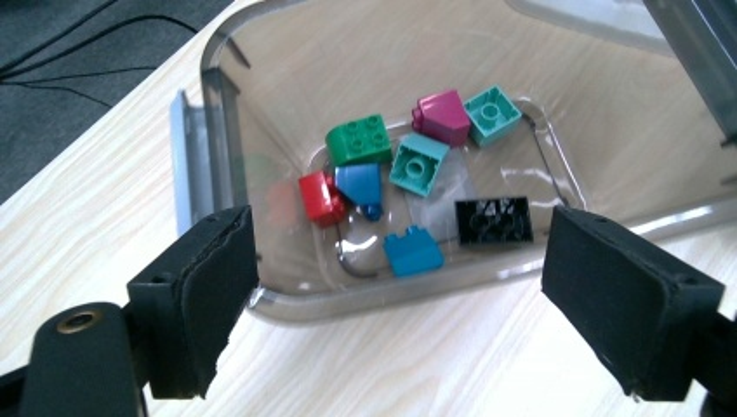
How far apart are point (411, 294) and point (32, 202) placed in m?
0.361

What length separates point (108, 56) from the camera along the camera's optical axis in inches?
47.35

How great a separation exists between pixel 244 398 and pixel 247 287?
0.679ft

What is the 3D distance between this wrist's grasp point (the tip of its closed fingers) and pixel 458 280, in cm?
4.3

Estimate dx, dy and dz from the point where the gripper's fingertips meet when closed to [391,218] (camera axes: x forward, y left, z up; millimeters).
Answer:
(171, -8, 0)

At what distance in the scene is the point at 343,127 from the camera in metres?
0.284

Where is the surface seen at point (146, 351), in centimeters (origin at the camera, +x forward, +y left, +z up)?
(6.7, 4.0, -2.6)

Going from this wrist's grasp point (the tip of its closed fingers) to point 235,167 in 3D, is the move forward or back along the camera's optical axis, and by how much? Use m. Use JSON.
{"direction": "forward", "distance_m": 0.066}

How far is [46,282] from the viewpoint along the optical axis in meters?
0.301

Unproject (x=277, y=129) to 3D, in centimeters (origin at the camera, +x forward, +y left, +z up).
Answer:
(25.4, 6.1, 5.3)

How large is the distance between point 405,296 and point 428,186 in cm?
14.0

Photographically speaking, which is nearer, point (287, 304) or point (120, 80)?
point (287, 304)

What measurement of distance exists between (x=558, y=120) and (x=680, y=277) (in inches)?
10.46

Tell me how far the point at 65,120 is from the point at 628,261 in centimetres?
147.5

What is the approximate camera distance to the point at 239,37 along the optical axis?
196 millimetres

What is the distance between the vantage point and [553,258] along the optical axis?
0.095 metres

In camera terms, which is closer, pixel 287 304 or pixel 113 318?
pixel 113 318

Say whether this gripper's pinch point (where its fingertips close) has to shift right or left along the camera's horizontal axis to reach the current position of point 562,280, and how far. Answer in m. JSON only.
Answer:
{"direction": "right", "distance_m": 0.038}

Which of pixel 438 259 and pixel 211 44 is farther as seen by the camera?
pixel 438 259

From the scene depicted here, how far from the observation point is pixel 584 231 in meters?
0.083

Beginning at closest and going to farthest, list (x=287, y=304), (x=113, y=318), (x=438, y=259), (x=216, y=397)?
(x=113, y=318), (x=287, y=304), (x=438, y=259), (x=216, y=397)

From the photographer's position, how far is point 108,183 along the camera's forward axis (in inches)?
12.73

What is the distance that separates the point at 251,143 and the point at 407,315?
0.508 feet

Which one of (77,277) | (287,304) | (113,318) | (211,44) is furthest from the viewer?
(77,277)

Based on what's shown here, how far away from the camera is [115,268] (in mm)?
298

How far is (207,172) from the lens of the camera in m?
0.177

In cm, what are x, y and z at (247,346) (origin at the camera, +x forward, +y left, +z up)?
(26.9, 8.6, -9.9)
